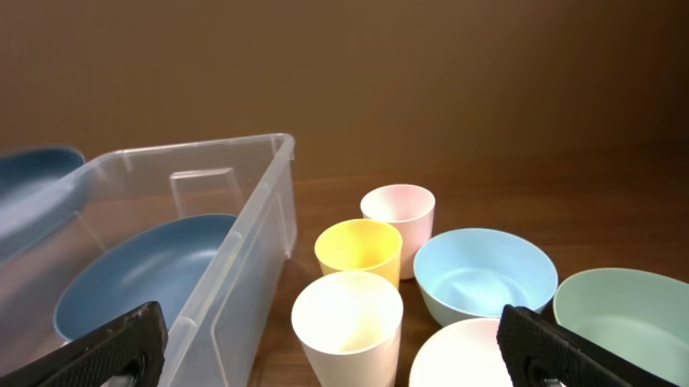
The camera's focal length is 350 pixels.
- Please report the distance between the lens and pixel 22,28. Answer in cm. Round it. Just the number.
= 54
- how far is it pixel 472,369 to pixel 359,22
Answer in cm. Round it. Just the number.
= 47
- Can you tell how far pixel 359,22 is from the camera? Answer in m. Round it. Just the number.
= 0.51
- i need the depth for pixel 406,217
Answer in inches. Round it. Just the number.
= 15
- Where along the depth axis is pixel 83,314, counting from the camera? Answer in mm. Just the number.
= 329
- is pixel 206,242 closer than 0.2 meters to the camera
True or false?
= False.
